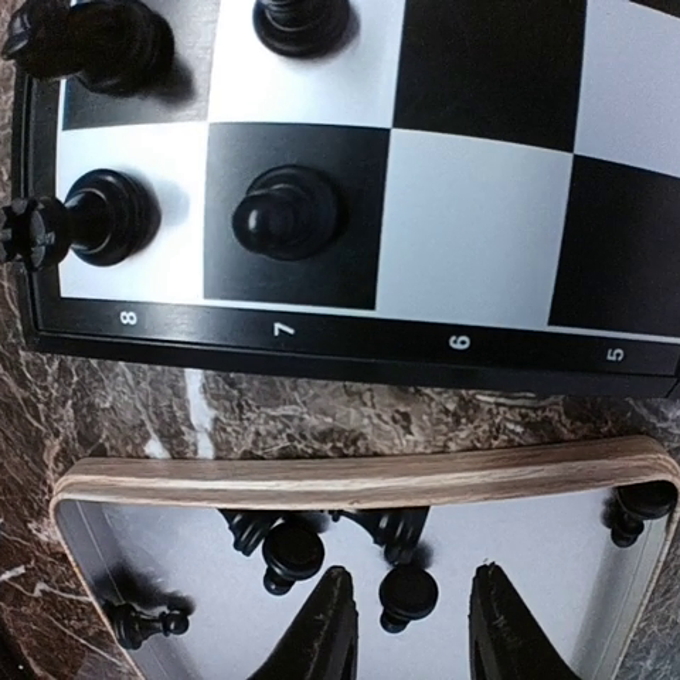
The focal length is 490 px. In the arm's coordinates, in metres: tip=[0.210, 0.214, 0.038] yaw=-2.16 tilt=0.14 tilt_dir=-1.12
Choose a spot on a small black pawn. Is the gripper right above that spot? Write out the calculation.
Small black pawn: at (407, 594)
Where the gripper would land: (409, 549)
Error right in the picture ≈ -0.001 m
Error up in the picture ≈ -0.021 m
Picture right, in the arm's axes = (cos(yaw), sin(yaw)) = (cos(-2.16), sin(-2.16)) = (-0.556, -0.831)
Picture up, in the arm's axes = (-sin(yaw), cos(yaw)) = (0.831, -0.556)
Move = error right × picture right + error up × picture up = -0.001 × (-0.556, -0.831) + (-0.021) × (0.831, -0.556) = (-0.017, 0.013) m
New position = tip + move = (0.210, 0.214) + (-0.017, 0.013) = (0.193, 0.227) m
Length of the move = √((-0.017)² + 0.013²) = 0.021 m
Lined up (within 0.02 m)? 0.021 ≥ 0.02, so no
